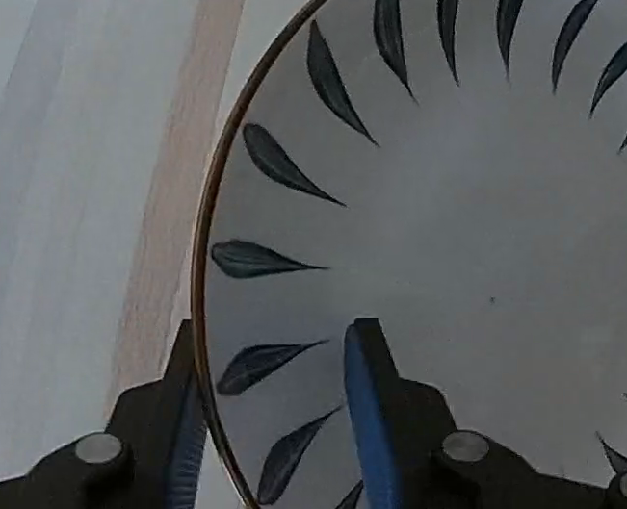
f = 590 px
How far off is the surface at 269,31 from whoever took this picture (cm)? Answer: 16.9 cm.
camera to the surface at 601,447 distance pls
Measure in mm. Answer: Close to 155 mm.
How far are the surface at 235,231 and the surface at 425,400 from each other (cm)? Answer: My estimate is 4.8 cm.
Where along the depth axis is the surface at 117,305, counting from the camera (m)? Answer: About 0.156 m from the camera.
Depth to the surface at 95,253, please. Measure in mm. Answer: Roughly 154 mm from the viewpoint.
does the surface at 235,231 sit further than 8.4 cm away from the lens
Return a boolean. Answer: true
